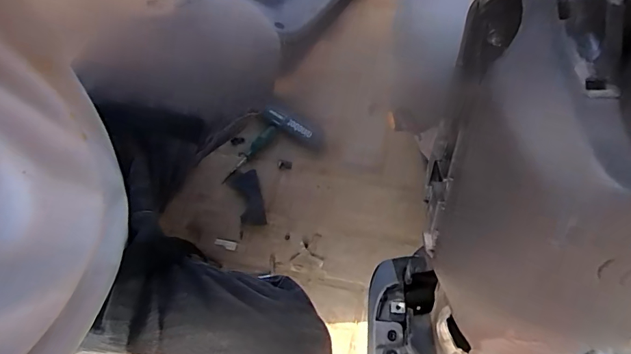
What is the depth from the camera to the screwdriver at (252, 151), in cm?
82.9
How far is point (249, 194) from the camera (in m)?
0.816
